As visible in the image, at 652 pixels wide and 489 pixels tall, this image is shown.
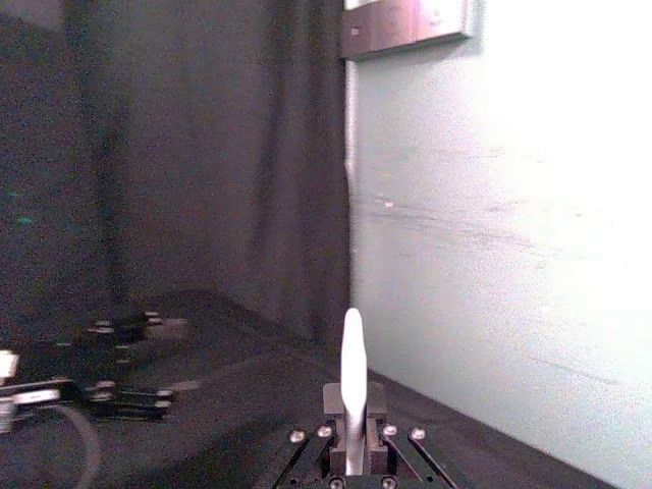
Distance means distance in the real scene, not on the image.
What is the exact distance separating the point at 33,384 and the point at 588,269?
0.672 meters

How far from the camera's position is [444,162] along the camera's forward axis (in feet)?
2.344

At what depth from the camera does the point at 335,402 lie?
14.3 cm

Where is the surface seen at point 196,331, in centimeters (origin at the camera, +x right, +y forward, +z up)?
(-20.3, 62.8, -13.5)

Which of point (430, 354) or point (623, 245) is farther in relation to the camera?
point (430, 354)

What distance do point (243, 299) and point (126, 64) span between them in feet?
1.561

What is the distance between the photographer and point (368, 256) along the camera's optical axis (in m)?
0.868

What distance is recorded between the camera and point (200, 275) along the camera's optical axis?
0.803 metres

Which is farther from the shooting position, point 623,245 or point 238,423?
point 623,245

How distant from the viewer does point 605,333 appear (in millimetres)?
585

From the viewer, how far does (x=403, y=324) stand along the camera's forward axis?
83.0 centimetres

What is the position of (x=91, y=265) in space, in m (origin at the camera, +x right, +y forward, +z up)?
(-0.400, 0.679, -0.034)

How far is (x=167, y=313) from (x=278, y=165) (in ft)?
1.154

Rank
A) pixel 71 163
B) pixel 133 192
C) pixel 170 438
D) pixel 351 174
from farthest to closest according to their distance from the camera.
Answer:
pixel 351 174 → pixel 133 192 → pixel 71 163 → pixel 170 438

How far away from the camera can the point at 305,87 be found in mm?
790

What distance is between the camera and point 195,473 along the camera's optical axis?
0.354 metres

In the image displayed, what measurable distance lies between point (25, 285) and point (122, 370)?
44.0 centimetres

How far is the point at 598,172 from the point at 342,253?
1.541 feet

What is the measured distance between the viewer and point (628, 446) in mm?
589

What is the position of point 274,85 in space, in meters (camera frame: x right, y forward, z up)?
(-0.099, 0.774, 0.310)

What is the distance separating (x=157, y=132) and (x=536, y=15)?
0.624m

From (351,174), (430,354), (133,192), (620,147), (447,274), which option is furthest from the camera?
(351,174)

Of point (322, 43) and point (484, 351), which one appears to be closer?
point (484, 351)
